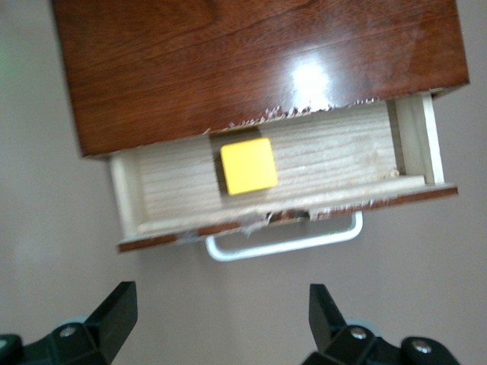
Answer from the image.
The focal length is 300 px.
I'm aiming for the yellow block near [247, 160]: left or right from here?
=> right
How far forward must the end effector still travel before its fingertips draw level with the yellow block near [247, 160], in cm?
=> 13.4
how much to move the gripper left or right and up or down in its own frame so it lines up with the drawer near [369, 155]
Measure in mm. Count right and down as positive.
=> (+155, -71)
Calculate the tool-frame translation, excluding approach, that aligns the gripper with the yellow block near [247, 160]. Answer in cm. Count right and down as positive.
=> (+1.4, -6.8)
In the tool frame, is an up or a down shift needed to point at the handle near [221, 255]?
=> down
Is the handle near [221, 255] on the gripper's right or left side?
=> left
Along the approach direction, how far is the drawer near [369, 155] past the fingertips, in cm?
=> 18.2
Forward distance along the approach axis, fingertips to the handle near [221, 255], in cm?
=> 14.4
